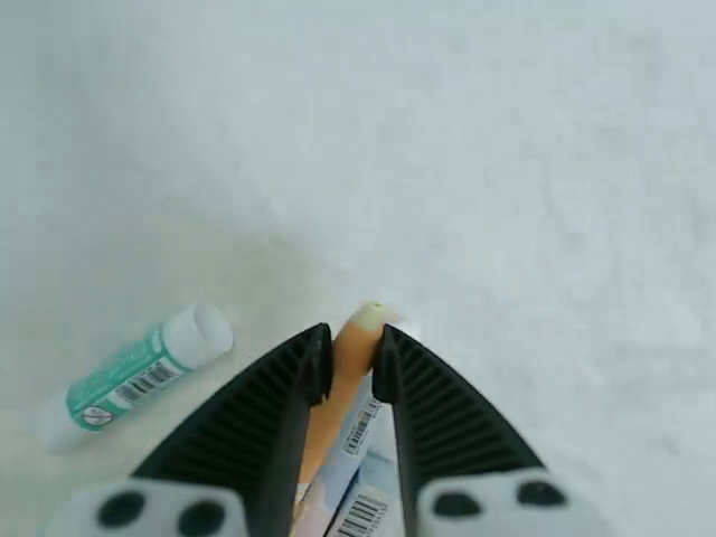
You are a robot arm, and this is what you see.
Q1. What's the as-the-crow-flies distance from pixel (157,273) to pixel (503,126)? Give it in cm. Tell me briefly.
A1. 13.4 centimeters or so.

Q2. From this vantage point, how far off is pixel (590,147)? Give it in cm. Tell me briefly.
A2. Close to 16.0 centimeters.

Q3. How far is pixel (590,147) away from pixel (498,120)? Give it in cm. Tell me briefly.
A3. Roughly 3.0 centimeters.

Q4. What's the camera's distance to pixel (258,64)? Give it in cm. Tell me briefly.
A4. Roughly 16.5 centimeters.

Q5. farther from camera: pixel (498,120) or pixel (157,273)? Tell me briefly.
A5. I think pixel (157,273).

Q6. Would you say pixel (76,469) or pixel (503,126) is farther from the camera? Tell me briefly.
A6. Pixel (76,469), it's more distant.

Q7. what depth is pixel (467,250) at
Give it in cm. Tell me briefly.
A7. About 17.3 centimeters from the camera.

